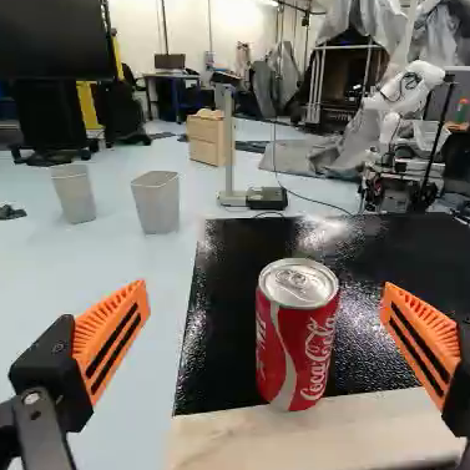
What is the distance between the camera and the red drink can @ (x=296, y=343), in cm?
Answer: The depth is 19.9 cm.
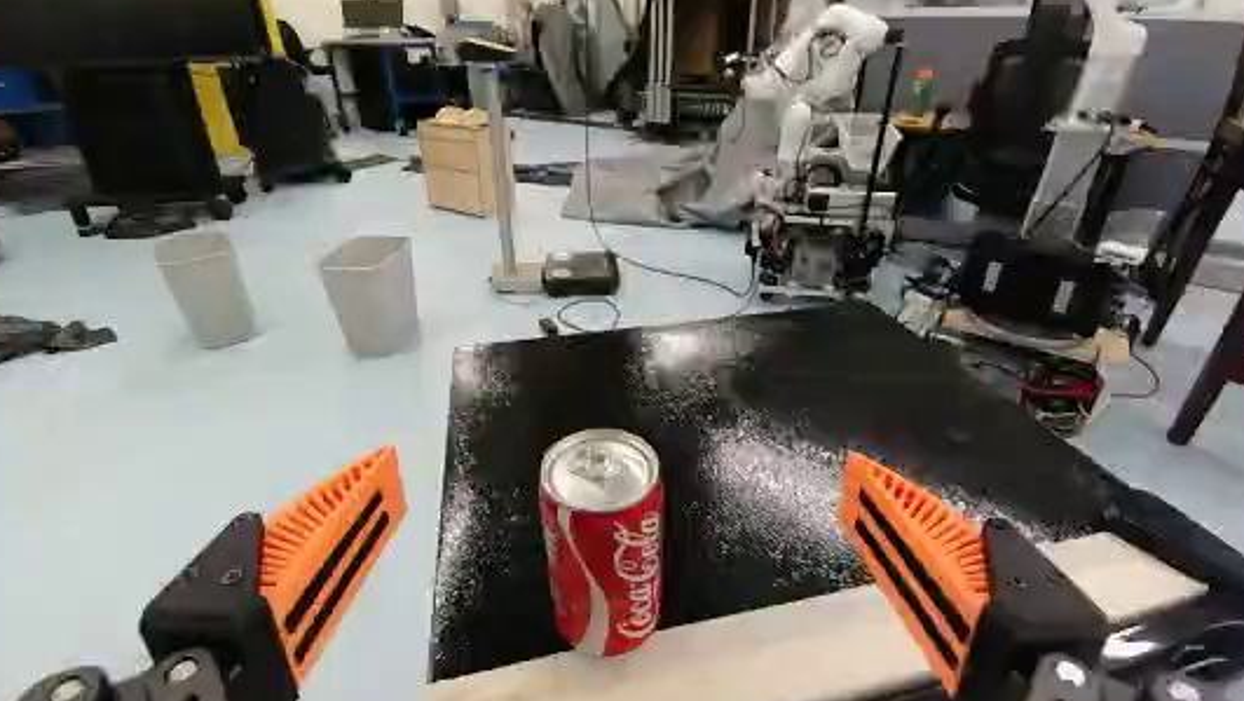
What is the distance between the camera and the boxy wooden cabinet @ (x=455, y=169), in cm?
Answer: The depth is 355.1 cm.
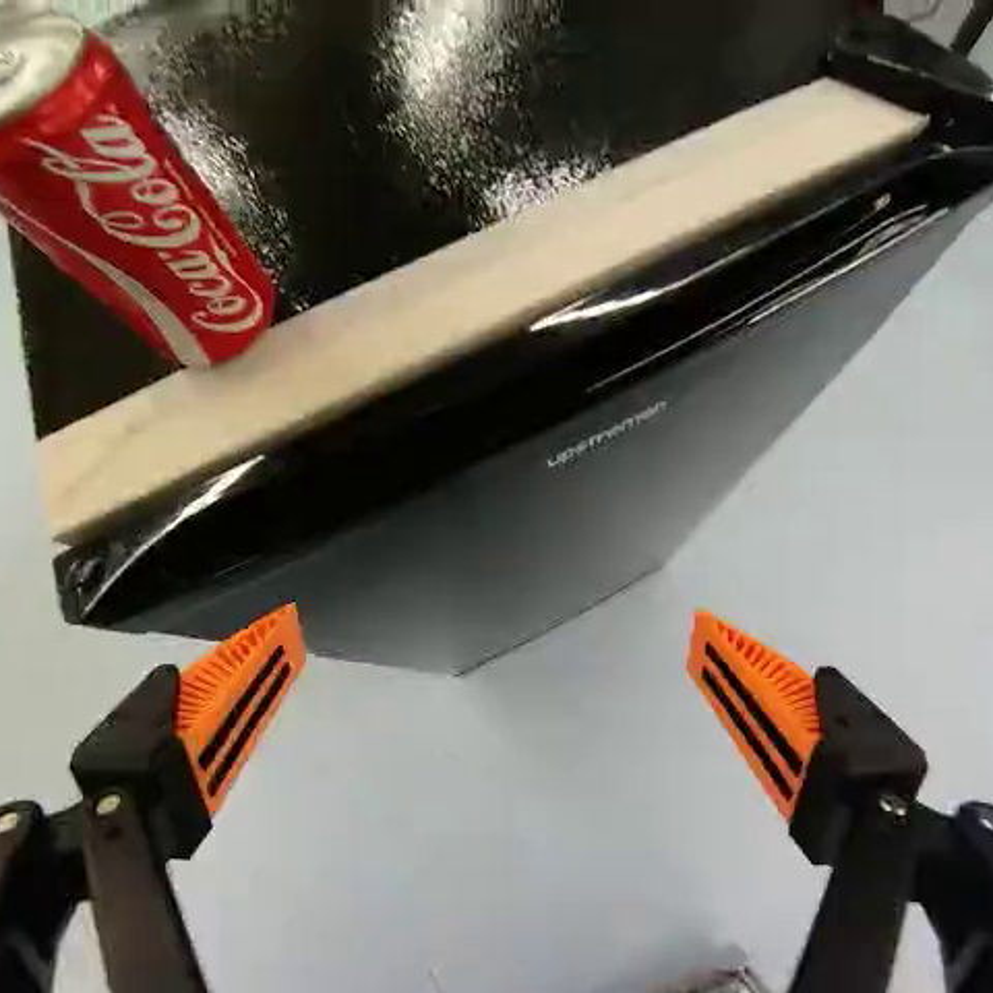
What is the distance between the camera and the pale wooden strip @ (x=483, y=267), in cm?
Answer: The depth is 22.5 cm.
